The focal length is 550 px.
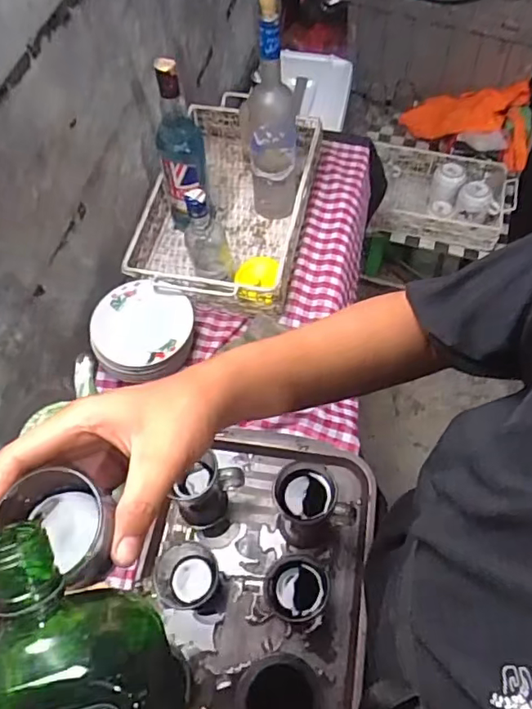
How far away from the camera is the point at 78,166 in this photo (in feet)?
2.52

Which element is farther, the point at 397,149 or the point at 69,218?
the point at 397,149

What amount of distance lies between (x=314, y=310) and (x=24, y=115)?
0.48 metres

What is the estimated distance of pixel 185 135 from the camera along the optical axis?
2.797 ft

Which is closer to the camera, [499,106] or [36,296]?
[36,296]

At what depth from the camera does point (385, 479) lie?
5.174ft

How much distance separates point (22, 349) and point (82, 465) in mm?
417

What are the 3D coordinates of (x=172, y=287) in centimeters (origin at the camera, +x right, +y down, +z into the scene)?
(-14.2, -10.3, 84.0)

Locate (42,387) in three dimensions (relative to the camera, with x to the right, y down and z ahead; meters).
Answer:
(-0.309, 0.046, 0.764)

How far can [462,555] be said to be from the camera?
0.34 metres

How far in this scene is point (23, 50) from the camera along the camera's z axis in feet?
2.01

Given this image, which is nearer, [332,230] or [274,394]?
[274,394]

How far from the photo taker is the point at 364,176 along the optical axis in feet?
3.47

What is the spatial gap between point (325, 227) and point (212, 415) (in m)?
0.73

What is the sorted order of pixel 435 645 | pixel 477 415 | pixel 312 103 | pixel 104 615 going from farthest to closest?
1. pixel 312 103
2. pixel 477 415
3. pixel 435 645
4. pixel 104 615

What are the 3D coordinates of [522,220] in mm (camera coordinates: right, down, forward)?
(741, -386, 1560)

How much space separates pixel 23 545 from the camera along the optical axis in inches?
9.08

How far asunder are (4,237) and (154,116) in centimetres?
44.2

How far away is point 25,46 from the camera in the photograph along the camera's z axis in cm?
61.4

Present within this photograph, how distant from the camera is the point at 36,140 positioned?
0.66 m

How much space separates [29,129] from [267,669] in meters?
0.67

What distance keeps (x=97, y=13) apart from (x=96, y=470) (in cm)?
67.7

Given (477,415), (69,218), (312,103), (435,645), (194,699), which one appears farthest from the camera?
(312,103)
